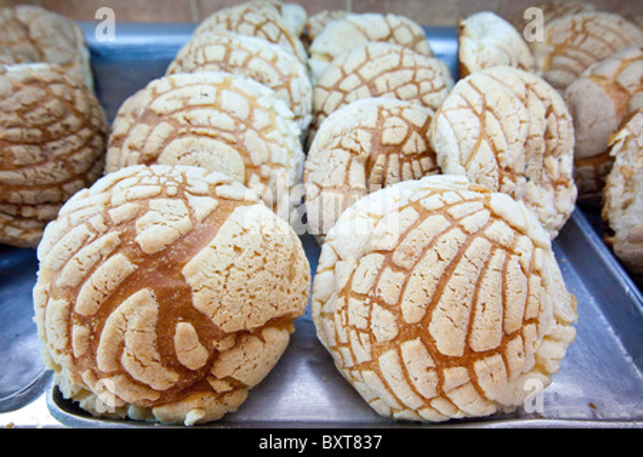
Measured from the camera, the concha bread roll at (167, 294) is 9.8 in away.
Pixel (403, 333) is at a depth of 10.2 in.
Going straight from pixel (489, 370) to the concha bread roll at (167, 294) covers 5.7 in.
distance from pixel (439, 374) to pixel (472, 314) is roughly 1.2 in
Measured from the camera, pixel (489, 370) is 10.1 in away.
